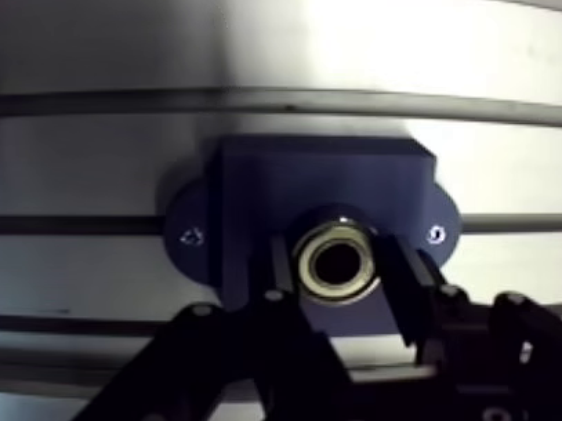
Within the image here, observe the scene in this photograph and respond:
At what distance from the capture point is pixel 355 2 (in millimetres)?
179

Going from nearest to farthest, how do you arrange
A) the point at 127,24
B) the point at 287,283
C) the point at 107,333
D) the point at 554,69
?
1. the point at 287,283
2. the point at 127,24
3. the point at 554,69
4. the point at 107,333

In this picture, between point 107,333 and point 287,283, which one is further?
point 107,333

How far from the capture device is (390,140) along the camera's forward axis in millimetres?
194

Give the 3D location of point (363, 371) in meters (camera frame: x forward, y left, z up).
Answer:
(0.244, -0.040, -0.077)

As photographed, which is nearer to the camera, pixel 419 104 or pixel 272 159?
pixel 272 159

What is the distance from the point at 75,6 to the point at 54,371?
164 mm

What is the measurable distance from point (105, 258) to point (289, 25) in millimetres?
116

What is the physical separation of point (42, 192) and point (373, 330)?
0.142 m

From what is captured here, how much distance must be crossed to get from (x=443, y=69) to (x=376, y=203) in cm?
5.9

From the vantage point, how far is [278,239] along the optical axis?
174mm

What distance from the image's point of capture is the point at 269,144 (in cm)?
18.3

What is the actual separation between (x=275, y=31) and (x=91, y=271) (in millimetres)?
120

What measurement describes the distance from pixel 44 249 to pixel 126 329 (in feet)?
0.169

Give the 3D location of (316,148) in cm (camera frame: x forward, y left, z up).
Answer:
(18.1, -1.2, 2.1)

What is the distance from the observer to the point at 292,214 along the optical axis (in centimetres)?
18.3

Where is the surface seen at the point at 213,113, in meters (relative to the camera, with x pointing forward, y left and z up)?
(0.189, 0.024, 0.035)

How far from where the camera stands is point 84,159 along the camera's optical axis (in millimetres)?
190

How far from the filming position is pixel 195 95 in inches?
7.50

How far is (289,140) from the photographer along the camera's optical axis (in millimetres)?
188

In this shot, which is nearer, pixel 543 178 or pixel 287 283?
pixel 287 283

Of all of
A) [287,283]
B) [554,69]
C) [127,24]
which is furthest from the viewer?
[554,69]

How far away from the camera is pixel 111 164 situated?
192 millimetres
